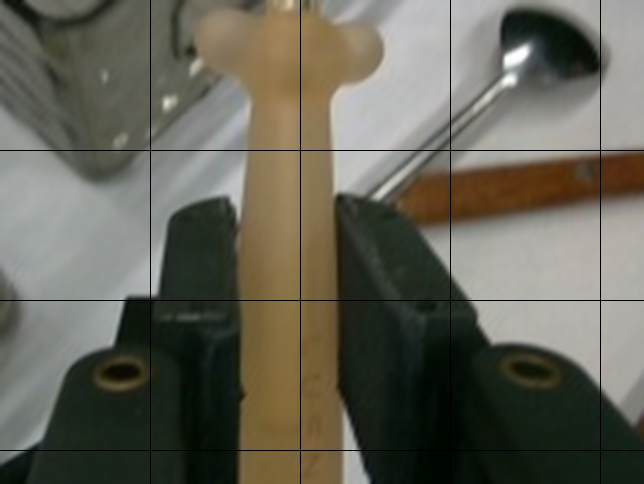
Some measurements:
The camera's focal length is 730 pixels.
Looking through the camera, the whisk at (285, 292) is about eighty-seven millimetres away.
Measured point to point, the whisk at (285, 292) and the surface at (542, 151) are one hundred seventy-seven millimetres apart.
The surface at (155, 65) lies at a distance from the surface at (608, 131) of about one hundred fifty-two millimetres.
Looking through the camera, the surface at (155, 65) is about one hundred eighty-six millimetres away.
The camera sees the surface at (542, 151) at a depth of two hundred forty-four millimetres.
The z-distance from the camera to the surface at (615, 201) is two hundred forty millimetres.
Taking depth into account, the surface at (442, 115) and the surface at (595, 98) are fifty-four millimetres apart.
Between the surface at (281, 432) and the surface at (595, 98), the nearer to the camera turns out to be the surface at (281, 432).
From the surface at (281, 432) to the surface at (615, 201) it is one hundred eighty millimetres.
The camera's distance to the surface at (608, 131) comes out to two hundred fifty-one millimetres.
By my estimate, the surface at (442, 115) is two hundred forty-four millimetres from the camera.
